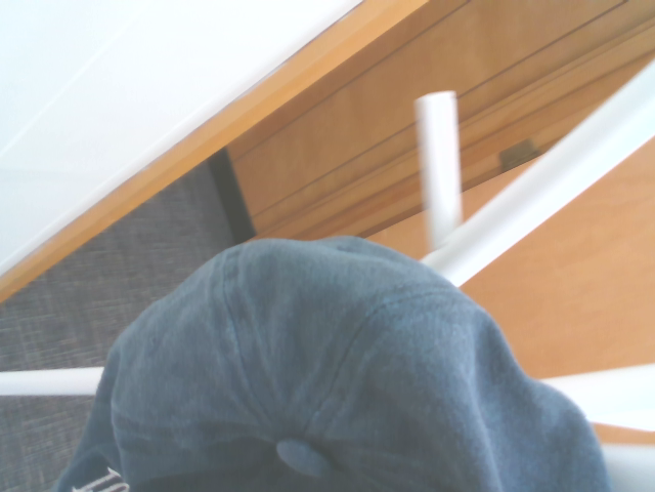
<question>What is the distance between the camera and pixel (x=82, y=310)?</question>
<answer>66.2 in</answer>
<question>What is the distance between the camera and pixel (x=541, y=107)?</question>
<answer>57.1 in</answer>
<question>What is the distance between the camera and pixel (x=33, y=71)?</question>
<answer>20.7 in</answer>
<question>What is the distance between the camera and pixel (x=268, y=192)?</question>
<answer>83.5 in</answer>
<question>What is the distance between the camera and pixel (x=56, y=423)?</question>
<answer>59.9 in</answer>
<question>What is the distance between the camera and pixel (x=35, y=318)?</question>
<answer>61.8 in</answer>
